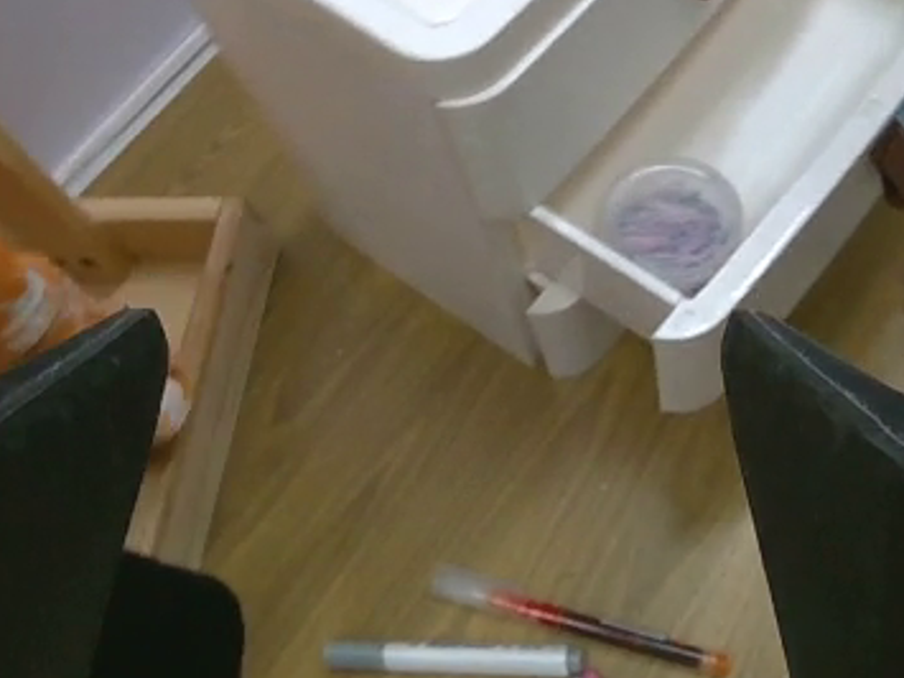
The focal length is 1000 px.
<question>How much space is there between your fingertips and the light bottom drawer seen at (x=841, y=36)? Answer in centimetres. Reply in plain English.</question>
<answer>Straight-line range from the fingertips to the light bottom drawer: 41.9 centimetres.</answer>
